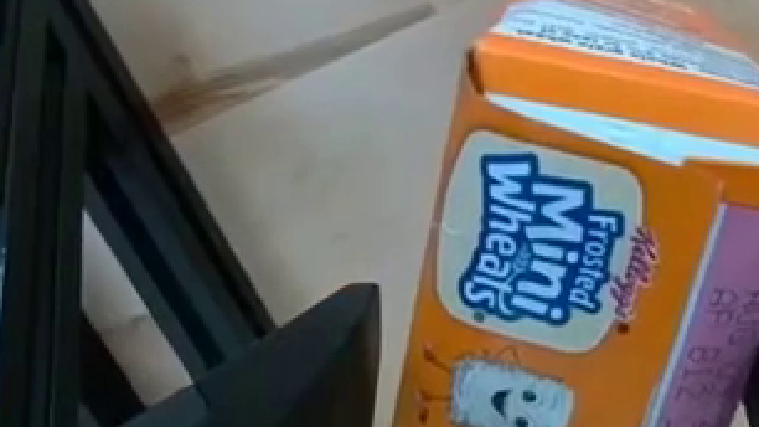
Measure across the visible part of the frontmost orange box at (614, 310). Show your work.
Actual size ~ 4.2 cm
Opposite edges: (427, 256), (756, 351)
Size in pixels = sqrt((756 - 427)**2 + (351 - 256)**2) = 342 px
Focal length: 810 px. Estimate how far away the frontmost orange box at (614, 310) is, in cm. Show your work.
Depth = focal length * actual size / size in pixels = 810 * 4.2 / 342 = 9.9 cm
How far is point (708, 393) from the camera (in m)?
0.099
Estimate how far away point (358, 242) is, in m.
0.240
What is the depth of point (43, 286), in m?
0.173
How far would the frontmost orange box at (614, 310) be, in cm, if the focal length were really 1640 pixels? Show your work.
Depth = focal length * actual size / size in pixels = 1640 * 4.2 / 342 = 20.1 cm
